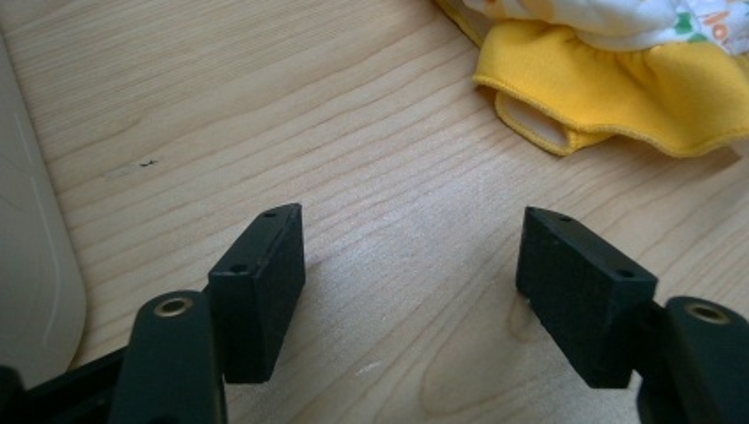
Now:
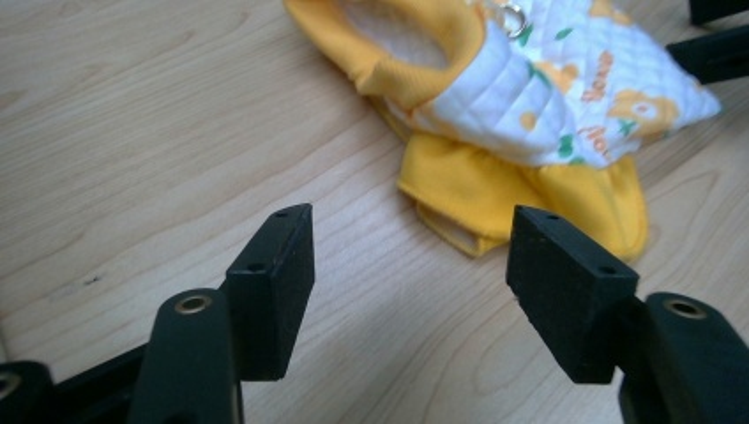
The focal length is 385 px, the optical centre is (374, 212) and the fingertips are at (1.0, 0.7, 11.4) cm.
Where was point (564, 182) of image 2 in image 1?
[683, 59]
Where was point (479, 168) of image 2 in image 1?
[571, 58]
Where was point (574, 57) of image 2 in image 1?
out of view
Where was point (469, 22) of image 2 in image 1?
out of view
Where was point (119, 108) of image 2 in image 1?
[175, 8]
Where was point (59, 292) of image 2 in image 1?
[115, 172]
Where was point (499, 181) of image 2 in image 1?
[593, 73]
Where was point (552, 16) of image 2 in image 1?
out of view
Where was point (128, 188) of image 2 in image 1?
[184, 80]
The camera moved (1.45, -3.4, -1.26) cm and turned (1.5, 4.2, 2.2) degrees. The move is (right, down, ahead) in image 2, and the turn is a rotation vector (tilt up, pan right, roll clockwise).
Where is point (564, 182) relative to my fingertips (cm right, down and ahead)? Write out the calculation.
Match in image 1: (683, 59)
Lens distortion: small
Without the rotation = (683, 59) rotated by (-1.5, -4.2, -2.2) degrees = (631, 68)
Parallax in y = 68 − 182 = -114 px
Pixels from centre = 68 − 212 = -144 px
Depth = (focal length × move down − pixels from centre × move ahead) / parallax = (385 × (-3.4) − (-144) × (-1.26)) / (-114) = (-1309 − 181.44) / (-114) = -1490.44 / (-114) = 13.1 cm
Right of the camera = (x − centre x) × depth / focal length = (564 − 374) × 13.1 / 385 = 6.5 cm
Down from the camera = (y − centre y) × depth / focal length = (182 − 212) × 13.1 / 385 = -1.0 cm
Offset = (right, down, depth) − fingertips = (6.5, -1.0, 13.1) − (1.0, 0.7, 11.4) = (5.5, -1.7, 1.7) cm
Between the fingers? no
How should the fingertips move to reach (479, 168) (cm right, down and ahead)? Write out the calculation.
Match in image 1: (571, 58)
Lens distortion: small
Without the rotation = (571, 58) rotated by (-1.5, -4.2, -2.2) degrees = (529, 68)
Parallax in y = 68 − 168 = -100 px
Pixels from centre = 68 − 212 = -144 px
Depth = (focal length × move down − pixels from centre × move ahead) / parallax = (385 × (-3.4) − (-144) × (-1.26)) / (-100) = (-1309 − 181.44) / (-100) = -1490.44 / (-100) = 14.9 cm
Right of the camera = (x − centre x) × depth / focal length = (479 − 374) × 14.9 / 385 = 4.1 cm
Down from the camera = (y − centre y) × depth / focal length = (168 − 212) × 14.9 / 385 = -1.7 cm
Offset = (right, down, depth) − fingertips = (4.1, -1.7, 14.9) − (1.0, 0.7, 11.4) = (3.1, -2.4, 3.5) cm
Between the fingers? no
